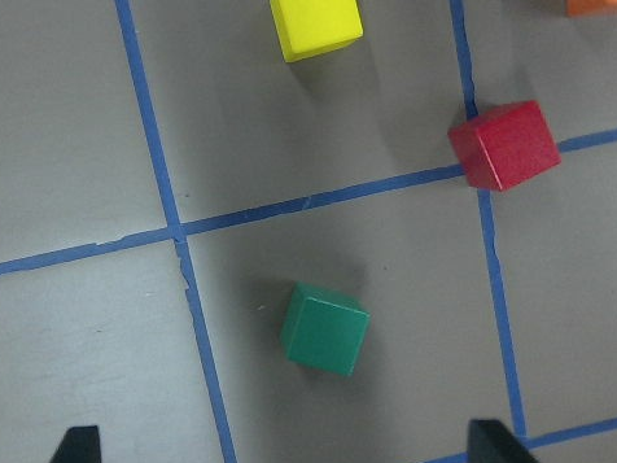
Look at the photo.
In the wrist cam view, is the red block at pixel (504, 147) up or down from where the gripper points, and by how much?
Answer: 8 cm up
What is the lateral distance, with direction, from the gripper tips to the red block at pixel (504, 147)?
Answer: 18 cm right
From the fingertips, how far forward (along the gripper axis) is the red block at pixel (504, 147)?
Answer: 27 cm
